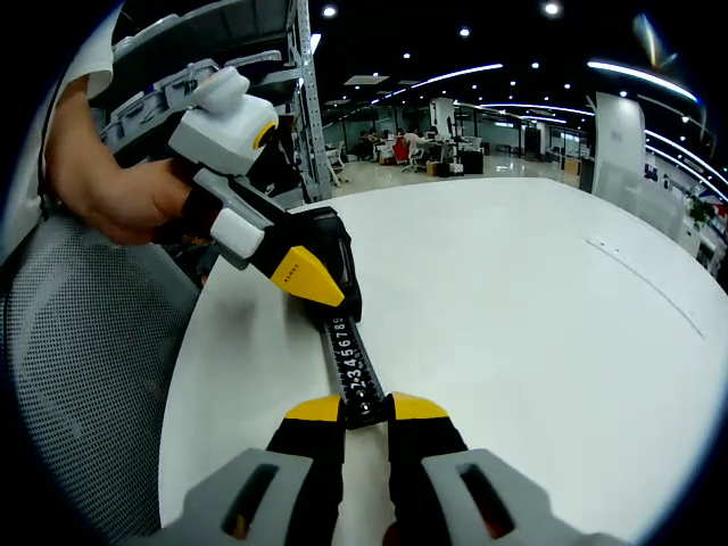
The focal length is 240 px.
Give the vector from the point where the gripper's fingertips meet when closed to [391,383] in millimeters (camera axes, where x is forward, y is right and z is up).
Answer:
(21, 11, -5)

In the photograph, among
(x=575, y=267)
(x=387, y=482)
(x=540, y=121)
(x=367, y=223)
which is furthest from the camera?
(x=540, y=121)

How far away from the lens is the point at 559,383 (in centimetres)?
11.6

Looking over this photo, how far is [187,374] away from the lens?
15.7cm

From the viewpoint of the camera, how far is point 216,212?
12.4 cm

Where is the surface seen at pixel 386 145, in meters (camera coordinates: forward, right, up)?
(4.955, 0.421, 3.177)

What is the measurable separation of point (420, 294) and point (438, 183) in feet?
1.623

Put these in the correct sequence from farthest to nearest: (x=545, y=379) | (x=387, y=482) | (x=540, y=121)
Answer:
(x=540, y=121)
(x=545, y=379)
(x=387, y=482)

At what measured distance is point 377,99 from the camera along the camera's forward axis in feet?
16.582

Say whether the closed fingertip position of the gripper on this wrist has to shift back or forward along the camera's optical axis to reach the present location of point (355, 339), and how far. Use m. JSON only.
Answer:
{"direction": "forward", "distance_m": 0.037}

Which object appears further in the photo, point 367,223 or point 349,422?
point 367,223

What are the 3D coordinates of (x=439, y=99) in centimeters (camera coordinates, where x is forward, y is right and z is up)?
(468.1, 183.7, 467.6)

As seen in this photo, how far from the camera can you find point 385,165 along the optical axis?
5094 millimetres

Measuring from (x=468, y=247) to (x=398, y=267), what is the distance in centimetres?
10.0

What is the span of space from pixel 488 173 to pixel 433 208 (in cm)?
427.9

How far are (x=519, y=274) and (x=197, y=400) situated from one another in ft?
1.070

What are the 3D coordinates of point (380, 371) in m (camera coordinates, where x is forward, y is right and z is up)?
(0.155, 0.008, -0.061)

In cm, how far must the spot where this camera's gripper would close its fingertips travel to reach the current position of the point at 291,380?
6.5

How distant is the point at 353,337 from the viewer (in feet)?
0.540

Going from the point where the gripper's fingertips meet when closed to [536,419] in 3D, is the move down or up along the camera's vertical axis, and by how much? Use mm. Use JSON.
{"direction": "down", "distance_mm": 22}

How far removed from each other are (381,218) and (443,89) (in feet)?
22.212

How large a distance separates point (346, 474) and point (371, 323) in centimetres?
12.0

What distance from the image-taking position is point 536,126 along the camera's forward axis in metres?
4.364

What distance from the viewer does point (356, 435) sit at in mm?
117

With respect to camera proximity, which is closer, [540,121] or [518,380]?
[518,380]

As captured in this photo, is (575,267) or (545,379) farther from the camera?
(575,267)

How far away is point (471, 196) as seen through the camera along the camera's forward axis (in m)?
0.485
